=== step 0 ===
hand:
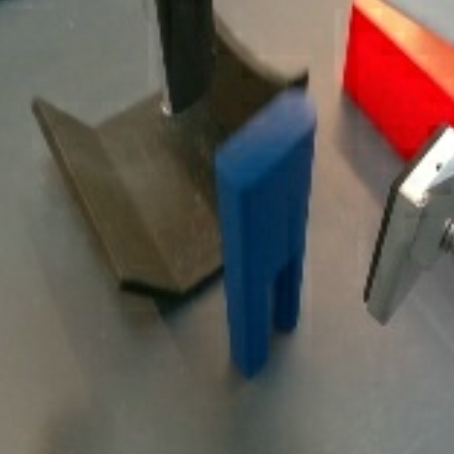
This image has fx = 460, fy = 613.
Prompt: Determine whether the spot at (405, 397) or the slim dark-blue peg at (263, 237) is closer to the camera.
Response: the slim dark-blue peg at (263, 237)

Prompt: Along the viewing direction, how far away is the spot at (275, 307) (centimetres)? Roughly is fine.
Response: around 22 cm

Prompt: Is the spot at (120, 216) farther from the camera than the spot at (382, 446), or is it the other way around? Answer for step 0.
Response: the spot at (120, 216)

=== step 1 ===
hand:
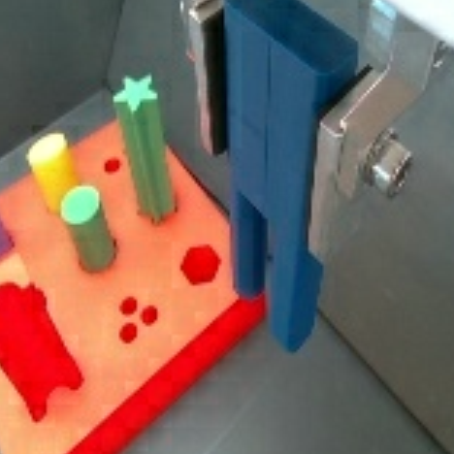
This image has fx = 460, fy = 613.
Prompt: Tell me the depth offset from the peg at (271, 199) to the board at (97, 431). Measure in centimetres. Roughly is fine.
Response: around 20 cm

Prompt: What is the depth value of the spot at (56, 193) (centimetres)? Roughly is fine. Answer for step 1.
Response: around 44 cm

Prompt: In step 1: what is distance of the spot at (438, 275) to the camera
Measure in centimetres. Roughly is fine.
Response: around 36 cm

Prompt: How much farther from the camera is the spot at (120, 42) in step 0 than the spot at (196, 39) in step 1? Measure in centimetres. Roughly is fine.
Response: 23 cm

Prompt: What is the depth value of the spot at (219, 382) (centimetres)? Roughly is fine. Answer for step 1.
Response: around 40 cm

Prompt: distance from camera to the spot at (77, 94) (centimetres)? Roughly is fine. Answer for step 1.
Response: around 61 cm

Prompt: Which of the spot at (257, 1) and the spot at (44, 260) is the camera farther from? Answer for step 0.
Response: the spot at (257, 1)

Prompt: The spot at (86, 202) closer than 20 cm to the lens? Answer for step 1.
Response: no

